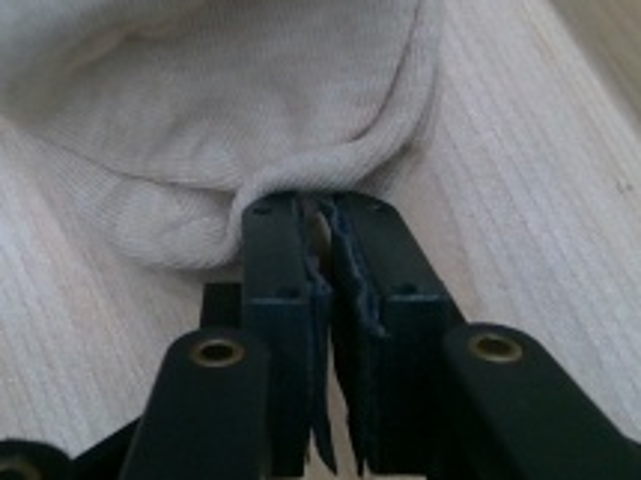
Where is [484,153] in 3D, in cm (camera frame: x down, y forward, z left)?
(-1.7, 12.6, -3.1)

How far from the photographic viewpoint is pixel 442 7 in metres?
0.131

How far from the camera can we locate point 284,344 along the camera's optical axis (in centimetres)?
6.6

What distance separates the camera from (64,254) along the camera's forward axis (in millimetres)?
115

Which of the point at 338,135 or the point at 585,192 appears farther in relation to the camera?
the point at 585,192

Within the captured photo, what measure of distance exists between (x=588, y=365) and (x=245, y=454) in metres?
0.088

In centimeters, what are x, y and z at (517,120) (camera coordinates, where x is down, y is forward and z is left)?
(-2.3, 12.8, -3.8)

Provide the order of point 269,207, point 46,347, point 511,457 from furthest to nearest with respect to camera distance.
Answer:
1. point 46,347
2. point 269,207
3. point 511,457

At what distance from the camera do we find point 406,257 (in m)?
0.076

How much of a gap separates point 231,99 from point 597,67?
8.0 centimetres

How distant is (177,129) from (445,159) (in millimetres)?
55

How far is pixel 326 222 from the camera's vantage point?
8.9cm

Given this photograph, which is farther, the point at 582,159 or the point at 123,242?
the point at 582,159

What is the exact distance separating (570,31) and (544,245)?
1.77 inches

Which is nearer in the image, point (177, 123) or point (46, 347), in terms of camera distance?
point (177, 123)

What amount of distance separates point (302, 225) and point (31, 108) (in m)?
0.046

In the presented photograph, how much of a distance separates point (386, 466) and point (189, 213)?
4.5cm

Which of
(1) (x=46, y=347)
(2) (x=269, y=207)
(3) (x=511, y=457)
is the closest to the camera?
(3) (x=511, y=457)

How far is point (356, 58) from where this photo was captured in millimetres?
87

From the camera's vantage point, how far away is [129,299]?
115 mm

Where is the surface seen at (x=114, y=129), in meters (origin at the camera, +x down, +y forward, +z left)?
(-0.017, 0.094, 0.031)

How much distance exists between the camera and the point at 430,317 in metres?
0.069

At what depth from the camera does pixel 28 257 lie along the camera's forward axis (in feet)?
0.376
